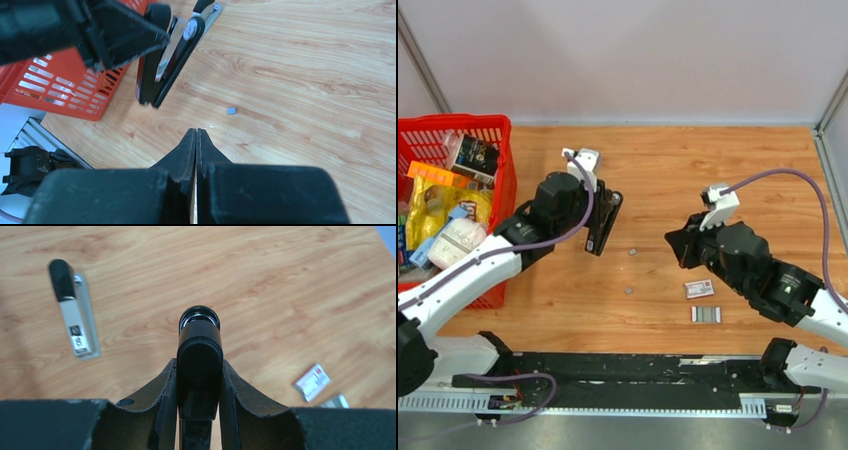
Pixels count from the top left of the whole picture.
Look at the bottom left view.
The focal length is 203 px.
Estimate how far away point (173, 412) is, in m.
0.098
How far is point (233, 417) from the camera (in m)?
0.076
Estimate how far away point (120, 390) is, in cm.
32.2
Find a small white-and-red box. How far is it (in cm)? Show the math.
Pixel: (312, 382)
Edges: (305, 374), (320, 390)
Apparent span = sqrt((320 - 305)^2 + (390 - 374)^2) = 22 px
Physical span ≈ 4.2 cm
Depth = focal length * physical span / apparent span = 203 * 4.2 / 22 = 38.8 cm
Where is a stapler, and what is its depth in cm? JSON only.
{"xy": [199, 333], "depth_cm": 11.6}
